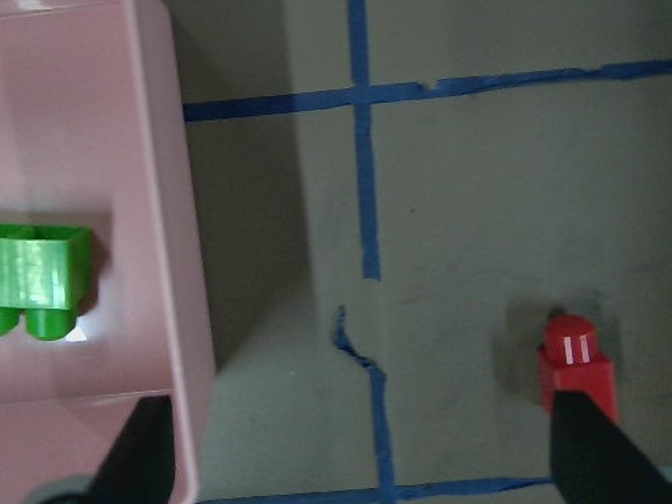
Which side border of the image, right or left, has more space between it and the green block at (8, 269)?
Right
Scanning the photo from its right edge to its left, does the centre come after or before the green block at (8, 269)?
Before
